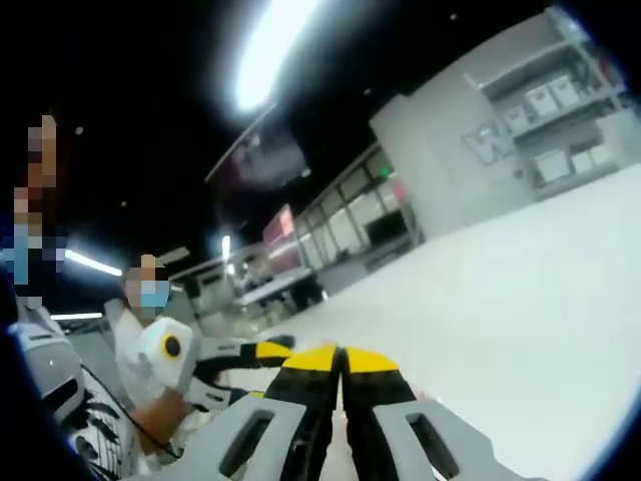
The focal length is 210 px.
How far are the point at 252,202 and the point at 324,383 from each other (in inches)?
33.27

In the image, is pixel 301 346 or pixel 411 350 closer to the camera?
pixel 411 350

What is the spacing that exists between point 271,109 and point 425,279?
0.804 m

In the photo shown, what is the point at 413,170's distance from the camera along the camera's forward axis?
296.9cm

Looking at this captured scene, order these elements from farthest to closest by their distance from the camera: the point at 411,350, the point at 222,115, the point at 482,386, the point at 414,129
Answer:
1. the point at 414,129
2. the point at 222,115
3. the point at 411,350
4. the point at 482,386

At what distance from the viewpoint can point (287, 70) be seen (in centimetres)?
174.2

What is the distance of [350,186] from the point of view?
4.790 metres

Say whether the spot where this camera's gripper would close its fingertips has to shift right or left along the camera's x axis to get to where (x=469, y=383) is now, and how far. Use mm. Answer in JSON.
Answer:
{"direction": "right", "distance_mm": 113}

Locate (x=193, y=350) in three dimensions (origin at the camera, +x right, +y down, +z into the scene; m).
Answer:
(-0.144, 0.103, 0.162)

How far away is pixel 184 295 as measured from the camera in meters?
3.349

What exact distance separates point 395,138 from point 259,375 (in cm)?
352.5

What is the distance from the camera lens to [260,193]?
77.5cm

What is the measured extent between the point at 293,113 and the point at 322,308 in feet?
9.398

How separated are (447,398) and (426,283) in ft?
1.302

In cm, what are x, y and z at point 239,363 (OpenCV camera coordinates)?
(-9.6, 11.7, 17.7)

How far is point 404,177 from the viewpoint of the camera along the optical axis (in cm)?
310.7

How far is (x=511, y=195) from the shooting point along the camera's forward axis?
6.673 ft

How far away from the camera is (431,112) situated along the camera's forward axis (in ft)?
8.044

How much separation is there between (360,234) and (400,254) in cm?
215.9

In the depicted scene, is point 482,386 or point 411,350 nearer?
point 482,386

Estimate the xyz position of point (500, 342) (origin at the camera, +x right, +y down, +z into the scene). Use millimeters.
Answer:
(181, 102, 160)

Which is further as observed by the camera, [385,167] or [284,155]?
[385,167]

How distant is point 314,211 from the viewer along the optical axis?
5735 mm

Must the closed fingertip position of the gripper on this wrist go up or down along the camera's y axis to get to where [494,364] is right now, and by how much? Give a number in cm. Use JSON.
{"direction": "down", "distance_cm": 5.6}

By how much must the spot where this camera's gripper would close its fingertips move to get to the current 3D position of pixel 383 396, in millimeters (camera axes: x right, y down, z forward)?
(6, -3, -67)

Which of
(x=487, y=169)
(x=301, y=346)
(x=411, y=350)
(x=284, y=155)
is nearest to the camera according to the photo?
(x=411, y=350)

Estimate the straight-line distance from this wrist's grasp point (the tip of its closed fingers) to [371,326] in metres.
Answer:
0.289
